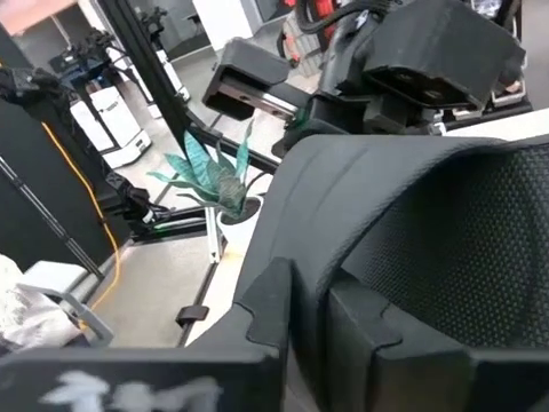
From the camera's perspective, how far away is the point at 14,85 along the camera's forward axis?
0.621 metres

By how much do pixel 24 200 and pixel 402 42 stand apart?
282.3cm

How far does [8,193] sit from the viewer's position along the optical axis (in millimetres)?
2320

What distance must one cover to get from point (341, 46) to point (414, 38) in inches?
2.57

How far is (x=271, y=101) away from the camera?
207 millimetres

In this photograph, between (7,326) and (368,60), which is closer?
(368,60)

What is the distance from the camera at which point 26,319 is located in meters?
1.220

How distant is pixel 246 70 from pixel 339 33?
79mm

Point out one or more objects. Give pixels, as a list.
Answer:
- textured slide (467, 229)

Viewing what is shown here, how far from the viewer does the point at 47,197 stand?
100.23 inches

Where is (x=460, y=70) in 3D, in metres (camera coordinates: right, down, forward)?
(0.081, -0.059, 0.164)

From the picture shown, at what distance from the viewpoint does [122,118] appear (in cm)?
382.2

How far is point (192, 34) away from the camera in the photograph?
4770mm

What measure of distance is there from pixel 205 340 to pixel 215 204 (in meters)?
0.650

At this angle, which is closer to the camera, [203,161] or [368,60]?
[368,60]

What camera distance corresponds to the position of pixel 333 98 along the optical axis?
21.3cm

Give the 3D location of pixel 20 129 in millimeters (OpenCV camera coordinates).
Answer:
(-1706, -509, 2412)

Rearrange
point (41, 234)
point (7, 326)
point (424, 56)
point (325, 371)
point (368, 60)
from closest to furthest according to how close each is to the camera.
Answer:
point (325, 371) < point (424, 56) < point (368, 60) < point (7, 326) < point (41, 234)
